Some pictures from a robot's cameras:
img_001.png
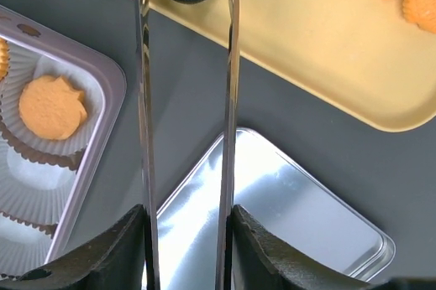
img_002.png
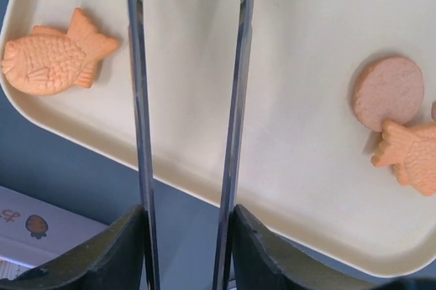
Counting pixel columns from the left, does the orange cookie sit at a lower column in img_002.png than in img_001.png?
no
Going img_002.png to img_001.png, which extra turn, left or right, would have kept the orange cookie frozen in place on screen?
left
